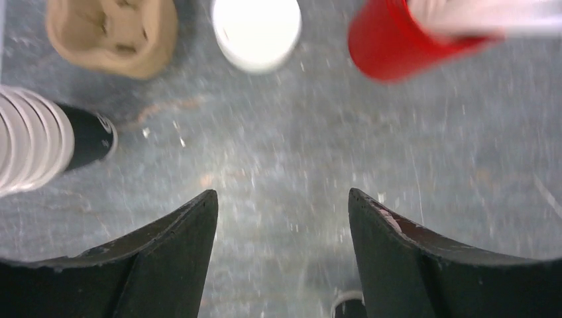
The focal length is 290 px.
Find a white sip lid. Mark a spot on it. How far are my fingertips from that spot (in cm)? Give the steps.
Where the fingertips would meet: at (281, 195), depth: about 14.9 cm
White sip lid: at (256, 24), depth: about 30.3 cm
Ahead = object depth - fingertip depth = 30.3 - 14.9 = 15.4 cm
Right of the fingertips: about -2.9 cm
Down from the fingertips: about -16.2 cm
Distance = sqrt(ahead^2 + right^2 + down^2) = sqrt(15.4^2 + (-2.9)^2 + (-16.2)^2) = 22.5 cm
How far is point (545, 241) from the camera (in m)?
0.388
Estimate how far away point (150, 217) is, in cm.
37.3
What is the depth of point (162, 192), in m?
0.370
